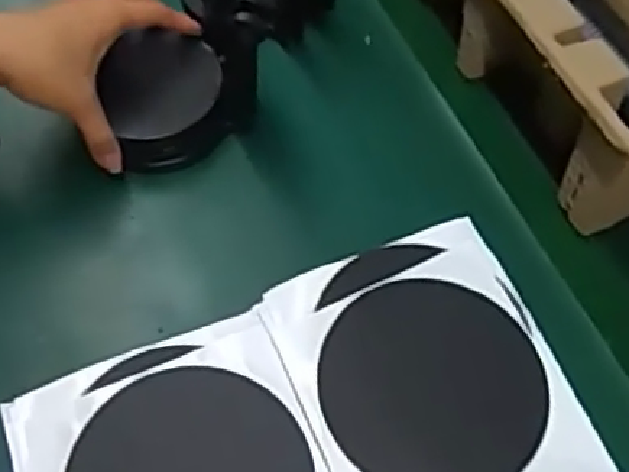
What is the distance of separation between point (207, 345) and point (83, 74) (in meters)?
0.20

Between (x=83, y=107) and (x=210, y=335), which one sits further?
(x=83, y=107)

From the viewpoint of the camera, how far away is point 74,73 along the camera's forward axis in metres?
0.48

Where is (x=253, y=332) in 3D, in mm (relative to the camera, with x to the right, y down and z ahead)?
(-26, 40, 379)

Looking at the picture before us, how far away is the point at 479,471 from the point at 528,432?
0.03 metres

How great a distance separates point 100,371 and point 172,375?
31 mm

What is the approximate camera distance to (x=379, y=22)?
2.052ft

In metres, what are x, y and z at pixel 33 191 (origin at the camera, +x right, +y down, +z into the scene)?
(-0.190, -0.030, 0.583)

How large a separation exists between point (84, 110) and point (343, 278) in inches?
7.73

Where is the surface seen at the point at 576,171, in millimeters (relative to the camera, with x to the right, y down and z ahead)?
(156, -40, 529)

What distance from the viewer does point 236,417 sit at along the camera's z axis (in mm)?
361

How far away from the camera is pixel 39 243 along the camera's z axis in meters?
0.59

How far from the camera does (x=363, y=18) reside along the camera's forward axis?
623 millimetres

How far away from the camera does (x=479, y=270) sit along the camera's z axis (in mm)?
410

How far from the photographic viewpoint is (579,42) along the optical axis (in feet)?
1.64

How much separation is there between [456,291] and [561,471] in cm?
8.6

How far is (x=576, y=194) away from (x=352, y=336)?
0.713ft

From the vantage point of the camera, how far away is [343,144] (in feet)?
2.14

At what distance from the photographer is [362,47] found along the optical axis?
0.63 metres
